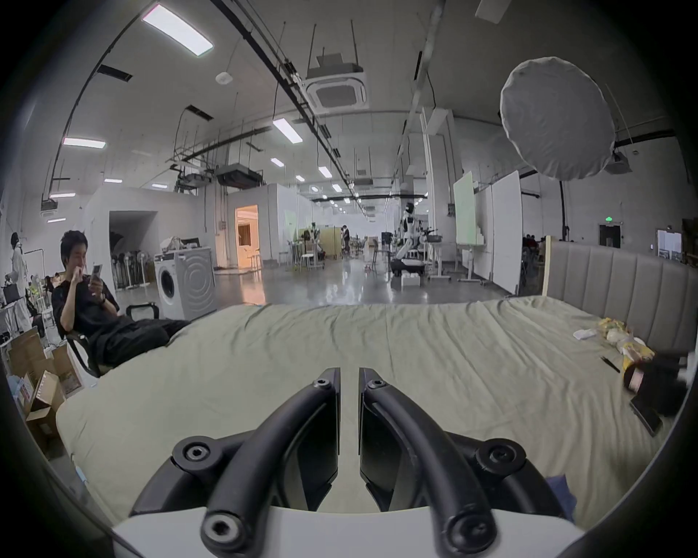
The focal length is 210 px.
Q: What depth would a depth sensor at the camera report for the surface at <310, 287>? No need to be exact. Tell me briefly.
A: Close to 3.9 metres.
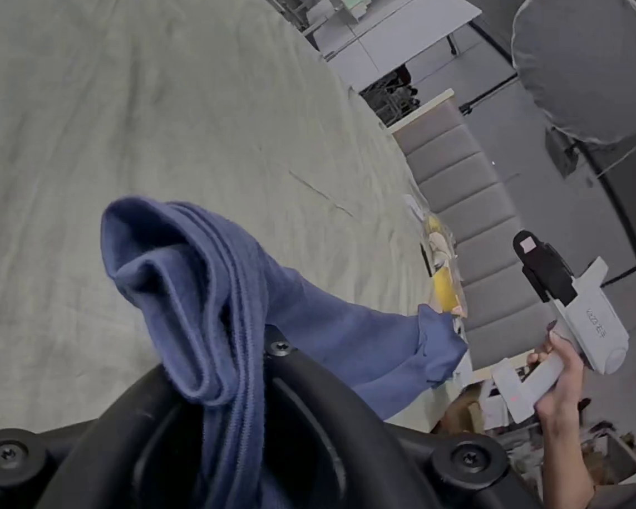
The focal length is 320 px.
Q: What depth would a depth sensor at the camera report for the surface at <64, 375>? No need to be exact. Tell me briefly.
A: Close to 0.1 metres.
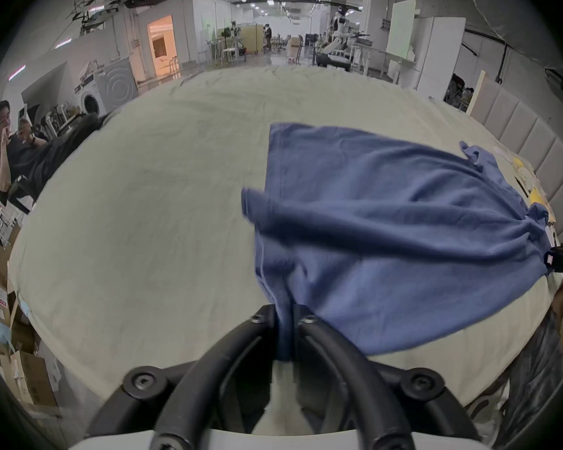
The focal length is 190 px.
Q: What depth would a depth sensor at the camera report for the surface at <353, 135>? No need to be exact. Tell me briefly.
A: Close to 0.2 metres.
